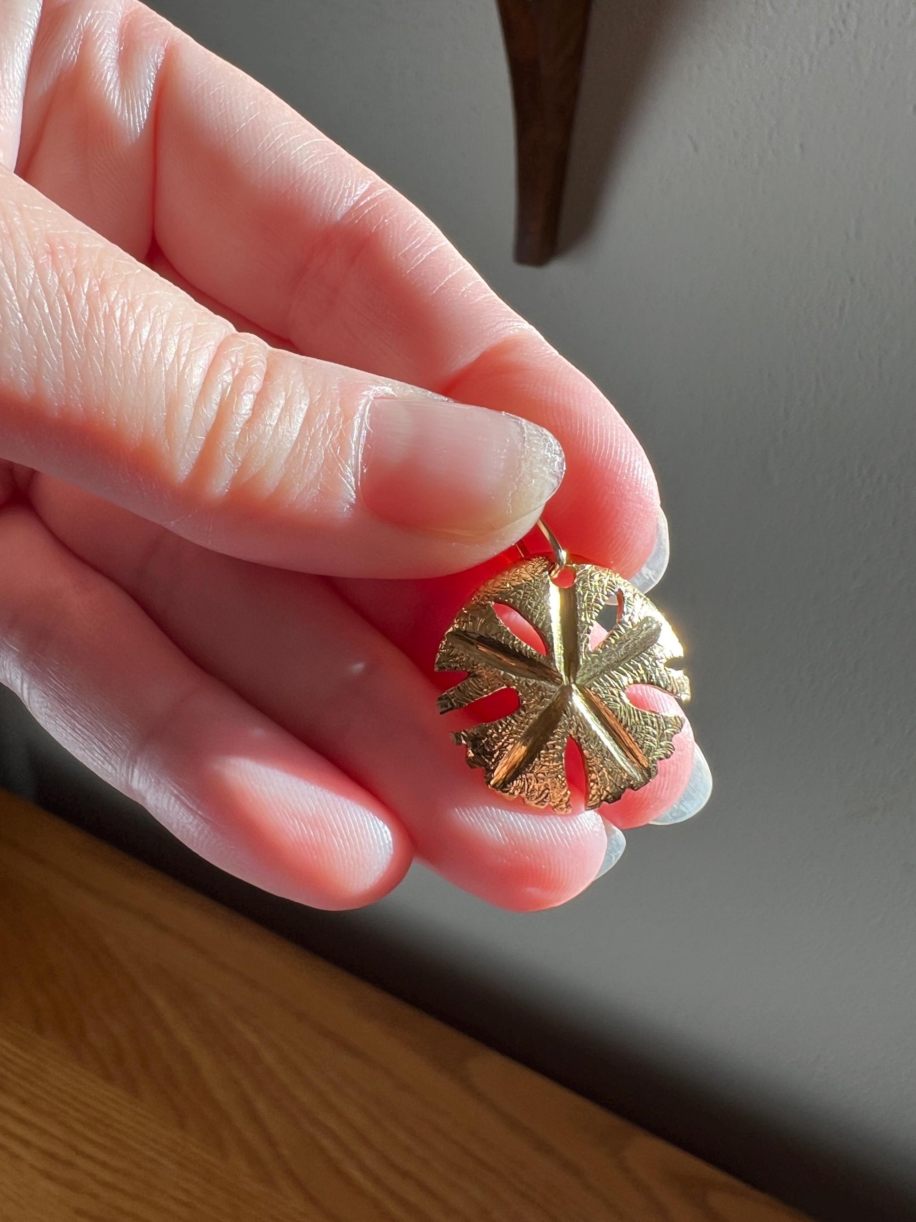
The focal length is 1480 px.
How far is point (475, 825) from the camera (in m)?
0.11
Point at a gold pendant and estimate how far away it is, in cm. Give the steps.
Pixel: (563, 681)
Edges: (539, 522), (602, 801)
Size in pixels = √((602 − 539)² + (801 − 522)²) = 286 px
Real size ≈ 2.1 cm
Distance from the camera = focal length × real size / size in pixels = 1480 × 2.1 / 286 = 10.9 cm
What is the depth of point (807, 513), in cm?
13.1
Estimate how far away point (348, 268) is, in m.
0.12
